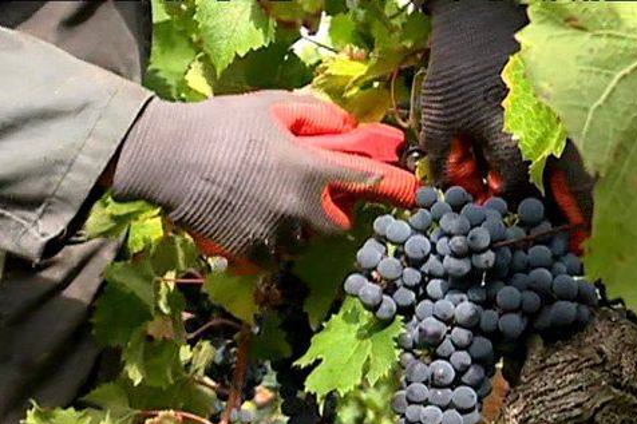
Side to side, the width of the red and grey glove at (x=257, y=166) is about 106 millimeters.
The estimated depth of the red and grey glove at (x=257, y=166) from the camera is 1144 millimeters.
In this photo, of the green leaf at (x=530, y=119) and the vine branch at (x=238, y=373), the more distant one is the vine branch.
